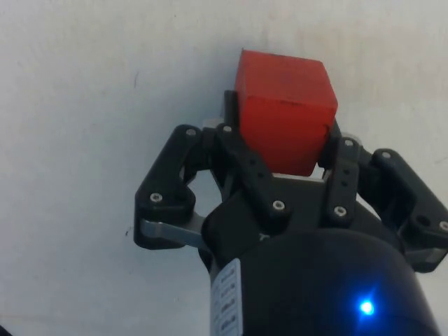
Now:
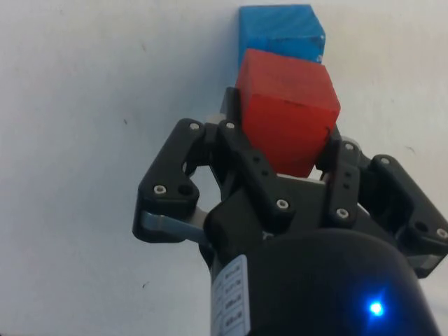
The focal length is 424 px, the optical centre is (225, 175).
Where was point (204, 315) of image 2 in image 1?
[204, 276]
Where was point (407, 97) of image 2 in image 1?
out of view
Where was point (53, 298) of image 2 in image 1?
[21, 250]
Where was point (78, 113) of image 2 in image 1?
out of view
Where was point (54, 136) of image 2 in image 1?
out of view
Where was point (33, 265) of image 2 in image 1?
out of view
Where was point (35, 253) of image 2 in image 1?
out of view
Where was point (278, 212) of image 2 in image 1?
moved
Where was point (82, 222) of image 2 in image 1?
[36, 137]
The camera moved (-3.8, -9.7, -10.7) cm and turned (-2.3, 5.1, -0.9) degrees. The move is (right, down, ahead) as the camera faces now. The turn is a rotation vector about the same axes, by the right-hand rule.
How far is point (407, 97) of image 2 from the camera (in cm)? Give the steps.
Same point in image 1: out of view, so can't triangulate
Depth ≈ 35.6 cm
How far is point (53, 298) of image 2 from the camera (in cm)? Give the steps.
Same point in image 1: (21, 250)
Lens distortion: small
Without the rotation = (21, 250) rotated by (2.3, -5.1, 0.9) degrees = (-27, 232)
Parallax in x = -27 - 53 = -80 px
Pixels from centre = -27 - 225 = -252 px
Depth = (focal length × move right - pixels from centre × move ahead) / parallax = (424 × (-3.8) - (-252) × (-10.7)) / (-80) = (-1611.2 - 2696.4) / (-80) = -4307.6 / (-80) = 53.8 cm
